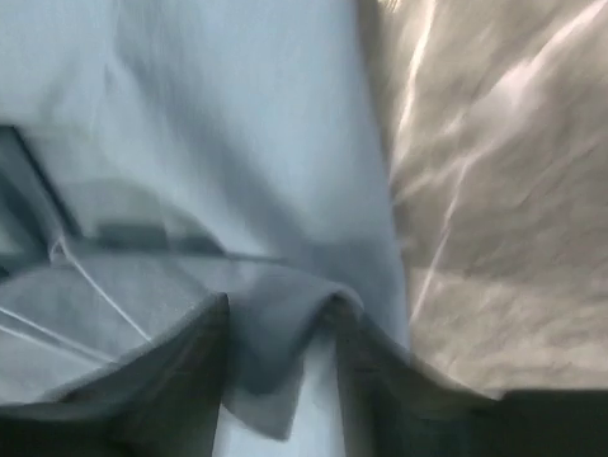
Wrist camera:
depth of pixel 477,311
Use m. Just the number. 0.160
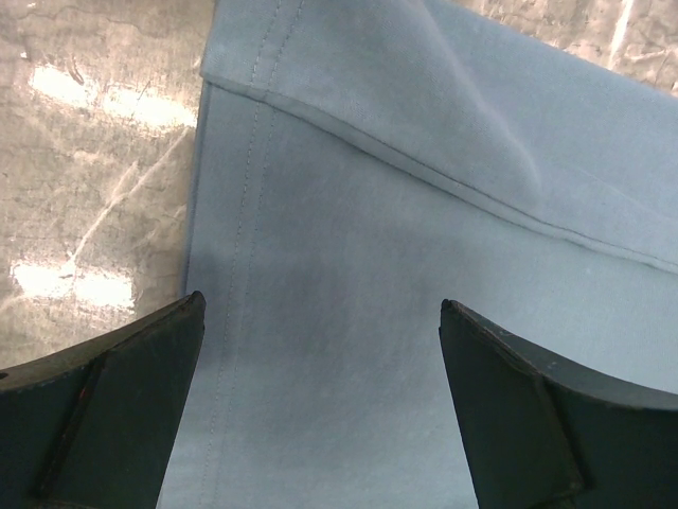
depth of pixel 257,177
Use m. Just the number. 0.160
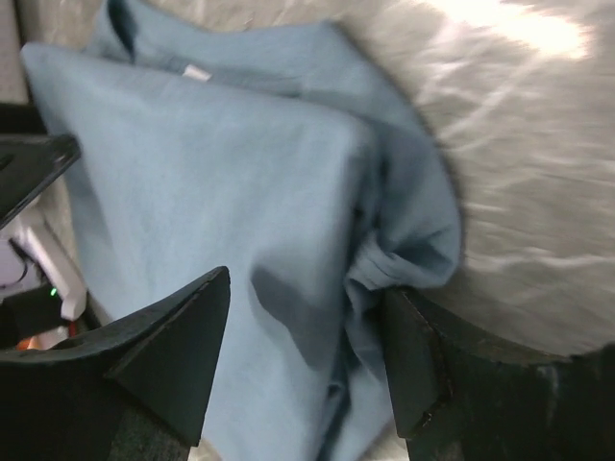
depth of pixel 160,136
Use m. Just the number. 0.175
